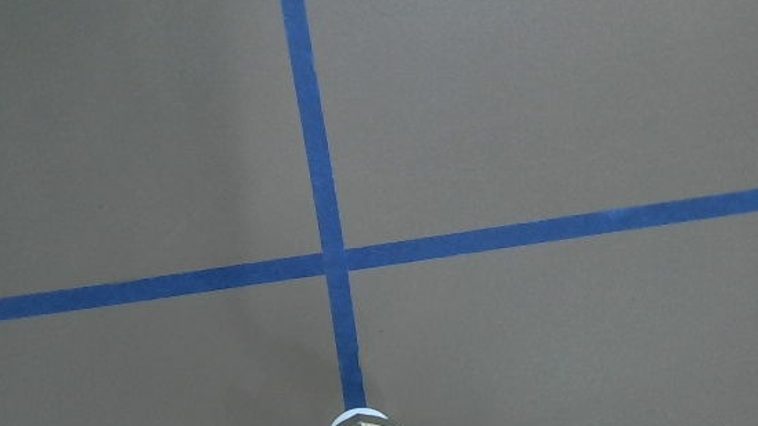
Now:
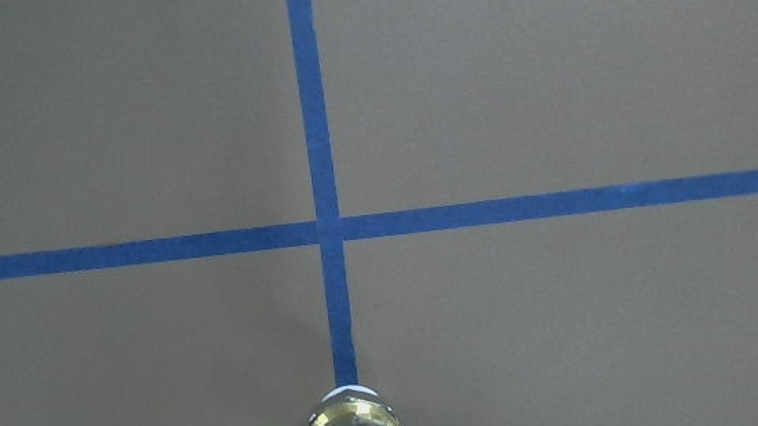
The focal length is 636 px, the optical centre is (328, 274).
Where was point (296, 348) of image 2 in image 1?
[307, 374]
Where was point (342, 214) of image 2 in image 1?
[347, 246]
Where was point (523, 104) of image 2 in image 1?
[515, 137]
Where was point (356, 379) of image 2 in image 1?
[364, 402]
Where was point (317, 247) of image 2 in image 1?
[323, 278]
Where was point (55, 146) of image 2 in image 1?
[68, 189]
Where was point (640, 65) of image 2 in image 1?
[624, 97]
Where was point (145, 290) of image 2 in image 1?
[159, 324]
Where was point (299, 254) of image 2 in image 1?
[306, 285]
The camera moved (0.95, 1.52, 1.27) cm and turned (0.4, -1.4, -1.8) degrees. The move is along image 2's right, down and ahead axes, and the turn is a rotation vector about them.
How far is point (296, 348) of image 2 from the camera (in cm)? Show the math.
Same point in image 1: (307, 374)
Lens distortion: small
With the camera's turn undone = (307, 374) rotated by (-0.4, 1.4, 1.8) degrees = (319, 378)
Disparity in y = 378 − 348 = 30 px
Pixels from centre = 378 − 274 = 104 px
Depth = (focal length × move down − pixels from centre × move ahead) / disparity = (636 × 1.52 − 104 × 1.27) / 30 = (966.72 − 132.08) / 30 = 834.64 / 30 = 27.8 cm
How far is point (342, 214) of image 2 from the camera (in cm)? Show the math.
Same point in image 1: (347, 246)
Lens distortion: small
With the camera's turn undone = (347, 246) rotated by (-0.4, 1.4, 1.8) degrees = (363, 251)
Disparity in y = 251 − 214 = 37 px
Pixels from centre = 251 − 274 = -23 px
Depth = (focal length × move down − pixels from centre × move ahead) / disparity = (636 × 1.52 − (-23) × 1.27) / 37 = (966.72 − (-29.21)) / 37 = 995.93 / 37 = 26.9 cm
